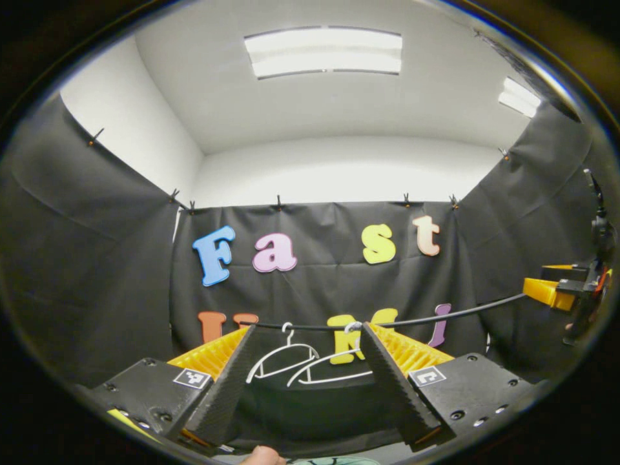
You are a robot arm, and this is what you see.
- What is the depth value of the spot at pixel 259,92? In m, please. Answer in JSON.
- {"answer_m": 1.558}
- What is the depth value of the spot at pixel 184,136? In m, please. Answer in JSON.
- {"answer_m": 1.841}
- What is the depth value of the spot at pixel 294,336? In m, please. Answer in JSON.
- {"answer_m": 0.780}
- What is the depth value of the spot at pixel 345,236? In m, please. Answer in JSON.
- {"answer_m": 1.021}
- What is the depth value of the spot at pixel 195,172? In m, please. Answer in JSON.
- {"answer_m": 2.109}
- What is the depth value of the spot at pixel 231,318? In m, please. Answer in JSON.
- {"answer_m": 0.805}
